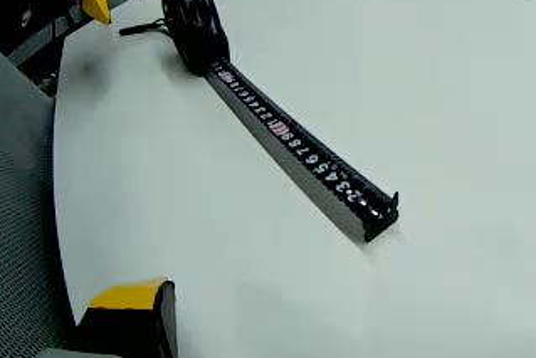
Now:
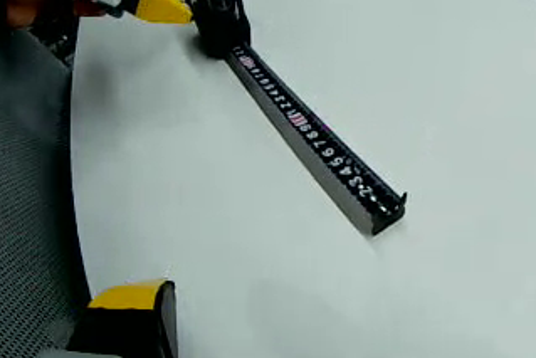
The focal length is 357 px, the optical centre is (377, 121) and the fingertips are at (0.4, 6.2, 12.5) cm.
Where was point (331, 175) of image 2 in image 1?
[317, 182]
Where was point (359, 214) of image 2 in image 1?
[349, 220]
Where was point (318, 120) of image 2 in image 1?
[300, 127]
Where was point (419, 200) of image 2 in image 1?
[411, 204]
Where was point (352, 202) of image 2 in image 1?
[340, 208]
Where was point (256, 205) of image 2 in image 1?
[239, 219]
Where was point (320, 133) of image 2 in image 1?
[302, 141]
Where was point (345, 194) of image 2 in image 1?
[332, 200]
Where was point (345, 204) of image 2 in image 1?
[333, 211]
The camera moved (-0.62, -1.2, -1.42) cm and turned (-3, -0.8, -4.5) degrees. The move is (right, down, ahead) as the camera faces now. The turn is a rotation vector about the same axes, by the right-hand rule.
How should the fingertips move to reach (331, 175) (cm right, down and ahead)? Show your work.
Match in image 1: (317, 182)
Lens distortion: small
Without the rotation = (317, 182) rotated by (3, 0.8, 4.5) degrees = (319, 158)
Disparity in y = 158 - 175 = -17 px
Pixels from centre = 158 - 121 = 37 px
Depth = (focal length * move down - pixels from centre * move ahead) / disparity = (357 * (-1.2) - 37 * (-1.42)) / (-17) = (-428.4 - (-52.54)) / (-17) = -375.86 / (-17) = 22.1 cm
Right of the camera = (x - centre x) * depth / focal length = (331 - 377) * 22.1 / 357 = -2.8 cm
Down from the camera = (y - centre y) * depth / focal length = (175 - 121) * 22.1 / 357 = 3.3 cm
Offset = (right, down, depth) - fingertips = (-2.8, 3.3, 22.1) - (0.4, 6.2, 12.5) = (-3.2, -2.9, 9.6) cm
Between the fingers? no
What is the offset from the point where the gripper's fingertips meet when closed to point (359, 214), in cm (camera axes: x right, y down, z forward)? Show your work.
Match in image 1: (349, 220)
Lens distortion: small
Without the rotation = (349, 220) rotated by (3, 0.8, 4.5) degrees = (347, 198)
Disparity in y = 198 - 214 = -16 px
Pixels from centre = 198 - 121 = 77 px
Depth = (focal length * move down - pixels from centre * move ahead) / disparity = (357 * (-1.2) - 77 * (-1.42)) / (-16) = (-428.4 - (-109.34)) / (-16) = -319.06 / (-16) = 19.9 cm
Right of the camera = (x - centre x) * depth / focal length = (359 - 377) * 19.9 / 357 = -1.0 cm
Down from the camera = (y - centre y) * depth / focal length = (214 - 121) * 19.9 / 357 = 5.2 cm
Offset = (right, down, depth) - fingertips = (-1.0, 5.2, 19.9) - (0.4, 6.2, 12.5) = (-1.4, -1.0, 7.4) cm
Between the fingers? no
